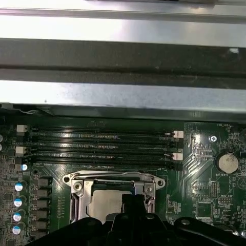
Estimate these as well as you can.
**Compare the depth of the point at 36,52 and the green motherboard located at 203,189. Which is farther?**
The green motherboard located at 203,189

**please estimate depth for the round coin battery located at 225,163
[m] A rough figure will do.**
0.20 m

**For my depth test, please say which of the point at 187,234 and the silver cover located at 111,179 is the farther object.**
The silver cover located at 111,179

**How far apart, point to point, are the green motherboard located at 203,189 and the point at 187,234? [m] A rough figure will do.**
0.11 m

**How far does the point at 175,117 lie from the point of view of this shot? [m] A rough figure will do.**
0.19 m

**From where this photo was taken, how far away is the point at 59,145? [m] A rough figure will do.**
0.20 m

